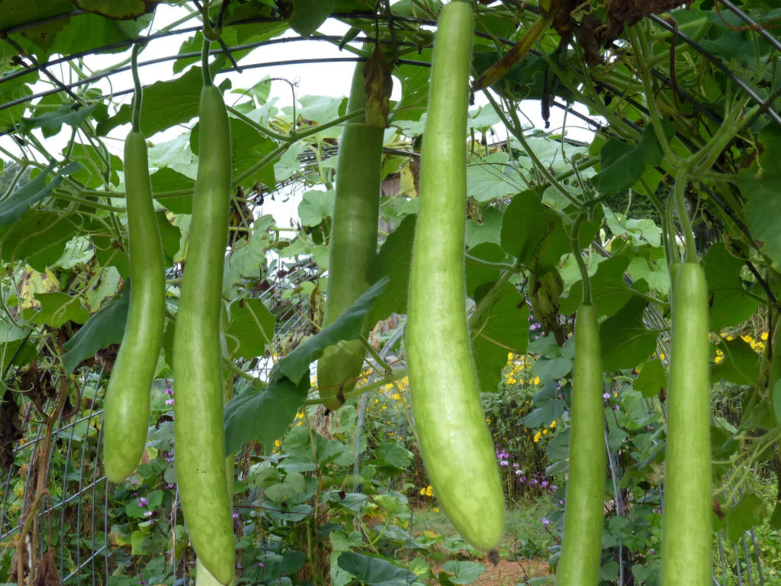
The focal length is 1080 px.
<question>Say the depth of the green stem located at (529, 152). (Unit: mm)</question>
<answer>1281 millimeters.</answer>
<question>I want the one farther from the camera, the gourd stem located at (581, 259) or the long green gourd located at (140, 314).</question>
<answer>The gourd stem.</answer>
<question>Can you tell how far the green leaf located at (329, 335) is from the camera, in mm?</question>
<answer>1177 millimeters.</answer>
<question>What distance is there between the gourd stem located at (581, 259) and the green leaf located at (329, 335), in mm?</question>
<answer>287 millimeters.</answer>
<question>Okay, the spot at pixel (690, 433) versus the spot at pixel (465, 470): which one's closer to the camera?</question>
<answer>The spot at pixel (465, 470).</answer>
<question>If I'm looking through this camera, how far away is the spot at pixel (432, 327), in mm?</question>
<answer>806 millimeters.</answer>
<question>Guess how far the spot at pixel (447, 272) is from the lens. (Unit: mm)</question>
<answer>823 millimeters.</answer>
